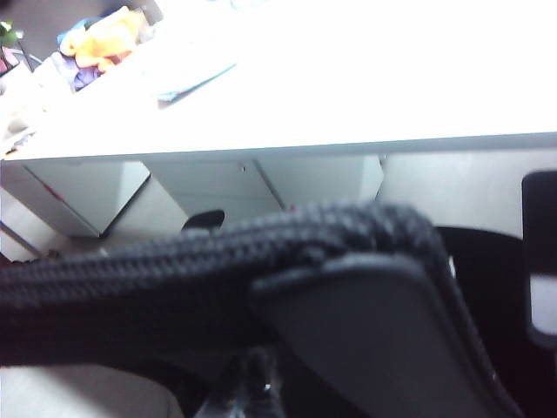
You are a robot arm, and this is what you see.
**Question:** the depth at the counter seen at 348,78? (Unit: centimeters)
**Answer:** 62.3

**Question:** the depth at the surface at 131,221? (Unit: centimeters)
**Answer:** 239.2

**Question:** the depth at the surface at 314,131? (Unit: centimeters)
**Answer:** 56.1

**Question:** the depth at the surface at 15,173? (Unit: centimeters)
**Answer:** 217.1

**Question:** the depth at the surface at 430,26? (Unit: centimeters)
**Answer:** 62.4

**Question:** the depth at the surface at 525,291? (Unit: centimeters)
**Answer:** 41.8

